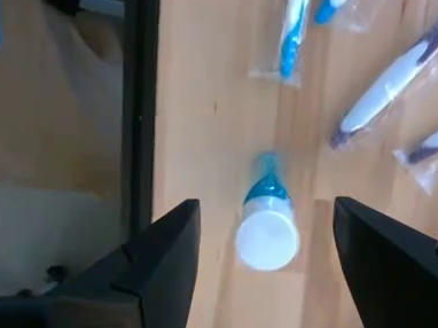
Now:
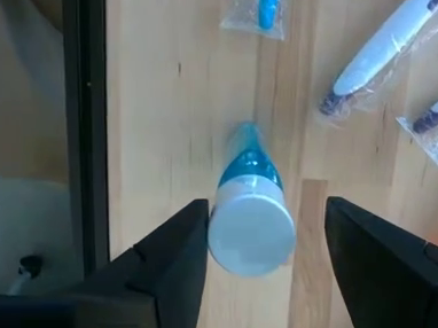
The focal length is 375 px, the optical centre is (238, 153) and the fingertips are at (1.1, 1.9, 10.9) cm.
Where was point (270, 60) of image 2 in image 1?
[288, 103]
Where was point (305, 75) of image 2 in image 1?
[317, 115]
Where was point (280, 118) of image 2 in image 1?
[295, 150]
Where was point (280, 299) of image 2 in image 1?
[294, 306]
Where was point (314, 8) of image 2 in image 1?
[325, 63]
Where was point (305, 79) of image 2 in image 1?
[317, 119]
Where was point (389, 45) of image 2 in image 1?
[385, 93]
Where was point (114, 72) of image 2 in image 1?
[161, 109]
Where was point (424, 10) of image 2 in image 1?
[415, 65]
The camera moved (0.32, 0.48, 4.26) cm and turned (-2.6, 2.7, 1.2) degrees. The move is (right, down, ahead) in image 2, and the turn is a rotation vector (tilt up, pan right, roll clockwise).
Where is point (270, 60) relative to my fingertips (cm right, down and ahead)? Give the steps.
In image 1: (288, 103)
Lens distortion: small
Corrected for the turn = (288, 103) rotated by (2.6, -2.7, -1.2) degrees = (269, 85)
Parallax in y = 85 - 60 = 25 px
Pixels from centre = 85 - 153 = -68 px
Depth = (focal length * move down - pixels from centre * move ahead) / parallax = (375 * 0.48 - (-68) * 4.26) / 25 = (180 - (-289.68)) / 25 = 469.68 / 25 = 18.8 cm
Right of the camera = (x - centre x) * depth / focal length = (270 - 238) * 18.8 / 375 = 1.6 cm
Down from the camera = (y - centre y) * depth / focal length = (60 - 153) * 18.8 / 375 = -4.7 cm
From the fingertips = (right, down, depth) - fingertips = (1.6, -4.7, 18.8) - (1.1, 1.9, 10.9) = (0.5, -6.6, 7.9) cm
Would closing now pinch that exact spot? no
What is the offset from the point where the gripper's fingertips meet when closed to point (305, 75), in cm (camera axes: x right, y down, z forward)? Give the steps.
In image 1: (317, 115)
Lens distortion: small
Corrected for the turn = (317, 115) rotated by (2.6, -2.7, -1.2) degrees = (298, 97)
Parallax in y = 97 - 75 = 22 px
Pixels from centre = 97 - 153 = -56 px
Depth = (focal length * move down - pixels from centre * move ahead) / parallax = (375 * 0.48 - (-56) * 4.26) / 22 = (180 - (-238.56)) / 22 = 418.56 / 22 = 19.0 cm
Right of the camera = (x - centre x) * depth / focal length = (305 - 238) * 19.0 / 375 = 3.4 cm
Down from the camera = (y - centre y) * depth / focal length = (75 - 153) * 19.0 / 375 = -4.0 cm
From the fingertips = (right, down, depth) - fingertips = (3.4, -4.0, 19.0) - (1.1, 1.9, 10.9) = (2.3, -5.9, 8.1) cm
Would closing now pinch that exact spot? no
